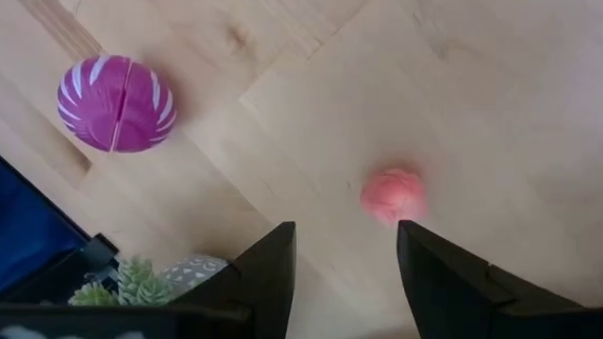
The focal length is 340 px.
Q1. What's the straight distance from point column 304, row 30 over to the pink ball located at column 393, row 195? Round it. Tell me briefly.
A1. Looks like 0.09 metres.

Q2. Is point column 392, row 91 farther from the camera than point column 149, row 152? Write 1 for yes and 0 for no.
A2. 0

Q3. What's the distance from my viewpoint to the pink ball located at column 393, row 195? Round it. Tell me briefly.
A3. Maybe 0.16 metres.

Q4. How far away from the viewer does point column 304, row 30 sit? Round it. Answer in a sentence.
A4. It's roughly 0.16 metres from the lens.

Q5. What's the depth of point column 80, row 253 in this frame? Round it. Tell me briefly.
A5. Roughly 0.33 metres from the viewpoint.

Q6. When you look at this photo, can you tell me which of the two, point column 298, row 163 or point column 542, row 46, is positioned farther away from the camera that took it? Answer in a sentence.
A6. The more distant is point column 298, row 163.

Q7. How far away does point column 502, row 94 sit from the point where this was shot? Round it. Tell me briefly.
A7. Roughly 0.14 metres.

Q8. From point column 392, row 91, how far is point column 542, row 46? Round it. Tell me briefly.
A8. Roughly 0.06 metres.

